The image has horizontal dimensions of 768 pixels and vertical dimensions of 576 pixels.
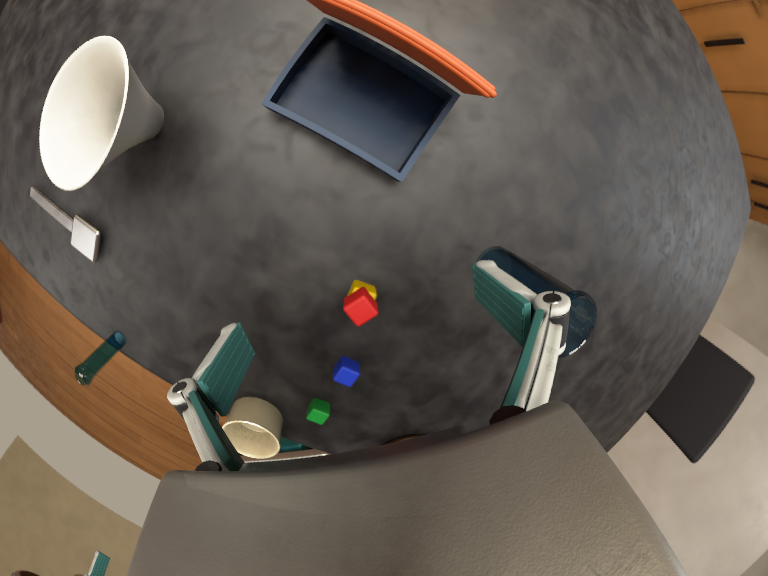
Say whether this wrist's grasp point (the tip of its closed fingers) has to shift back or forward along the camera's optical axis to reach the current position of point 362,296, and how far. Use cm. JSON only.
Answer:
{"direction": "forward", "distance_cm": 5.7}

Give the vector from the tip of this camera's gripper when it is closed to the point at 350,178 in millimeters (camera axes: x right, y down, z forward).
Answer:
(-12, -106, 62)

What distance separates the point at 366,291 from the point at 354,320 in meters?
0.026

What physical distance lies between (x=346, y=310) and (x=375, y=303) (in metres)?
0.027

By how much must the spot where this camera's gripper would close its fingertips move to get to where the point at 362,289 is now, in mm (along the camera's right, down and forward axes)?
(-2, -12, 68)

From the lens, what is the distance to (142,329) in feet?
0.855

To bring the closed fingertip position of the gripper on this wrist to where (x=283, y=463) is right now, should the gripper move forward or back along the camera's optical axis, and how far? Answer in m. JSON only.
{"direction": "back", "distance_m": 0.116}

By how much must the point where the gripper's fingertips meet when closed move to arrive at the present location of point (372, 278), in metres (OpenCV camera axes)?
(0.005, -0.022, 0.098)

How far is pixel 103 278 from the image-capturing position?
0.230m

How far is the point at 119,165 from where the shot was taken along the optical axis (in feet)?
0.626

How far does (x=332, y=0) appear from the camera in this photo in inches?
3.61

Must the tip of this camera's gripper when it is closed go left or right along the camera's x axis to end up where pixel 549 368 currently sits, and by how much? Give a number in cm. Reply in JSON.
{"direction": "right", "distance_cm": 7.2}

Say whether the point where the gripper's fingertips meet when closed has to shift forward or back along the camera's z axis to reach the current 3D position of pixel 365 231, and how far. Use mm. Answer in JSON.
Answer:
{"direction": "forward", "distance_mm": 81}

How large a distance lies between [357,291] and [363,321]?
0.084 ft

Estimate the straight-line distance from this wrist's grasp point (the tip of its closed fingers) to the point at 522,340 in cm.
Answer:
9.4

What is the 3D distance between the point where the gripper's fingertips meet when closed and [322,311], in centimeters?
11.4

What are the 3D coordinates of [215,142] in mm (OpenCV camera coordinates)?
(-148, -128, 204)

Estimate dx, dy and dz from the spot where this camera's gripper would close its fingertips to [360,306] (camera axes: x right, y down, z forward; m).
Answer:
(-0.003, 0.001, 0.059)

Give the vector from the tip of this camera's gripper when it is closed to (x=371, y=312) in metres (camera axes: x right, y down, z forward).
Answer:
(0.006, 0.006, 0.062)

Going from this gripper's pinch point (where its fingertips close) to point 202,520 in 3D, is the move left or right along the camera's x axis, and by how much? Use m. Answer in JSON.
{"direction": "left", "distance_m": 0.019}
